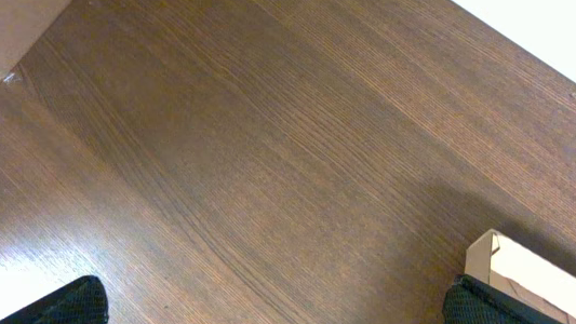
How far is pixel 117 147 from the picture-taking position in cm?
43.6

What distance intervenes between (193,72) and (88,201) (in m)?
0.21

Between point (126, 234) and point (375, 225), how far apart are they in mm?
295

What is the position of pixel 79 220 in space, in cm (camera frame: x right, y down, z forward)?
(-25.8, 7.3, 42.5)

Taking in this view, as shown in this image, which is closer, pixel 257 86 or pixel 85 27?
pixel 257 86

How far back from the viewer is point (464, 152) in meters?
0.40

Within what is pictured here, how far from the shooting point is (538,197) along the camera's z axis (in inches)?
15.30

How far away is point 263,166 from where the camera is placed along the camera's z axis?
1.372 ft

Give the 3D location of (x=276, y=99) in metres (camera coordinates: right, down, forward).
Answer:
(-0.015, -0.076, 0.430)

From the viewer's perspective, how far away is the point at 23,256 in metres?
0.42

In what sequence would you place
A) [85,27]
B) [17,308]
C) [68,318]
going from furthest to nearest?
[85,27] → [17,308] → [68,318]

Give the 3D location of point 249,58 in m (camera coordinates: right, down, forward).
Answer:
(-0.049, -0.129, 0.441)

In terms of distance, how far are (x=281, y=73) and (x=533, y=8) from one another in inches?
10.93

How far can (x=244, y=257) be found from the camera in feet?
1.32

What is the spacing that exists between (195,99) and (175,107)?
2.6cm

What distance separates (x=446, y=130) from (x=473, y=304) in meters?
0.36

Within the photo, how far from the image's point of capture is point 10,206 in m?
0.43

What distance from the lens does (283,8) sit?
1.472ft

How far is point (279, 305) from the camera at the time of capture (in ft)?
1.29

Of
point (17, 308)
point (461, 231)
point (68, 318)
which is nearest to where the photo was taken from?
point (68, 318)

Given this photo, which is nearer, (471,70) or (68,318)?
(68,318)

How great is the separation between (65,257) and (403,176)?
16.43 inches

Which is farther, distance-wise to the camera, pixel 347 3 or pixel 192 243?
pixel 347 3
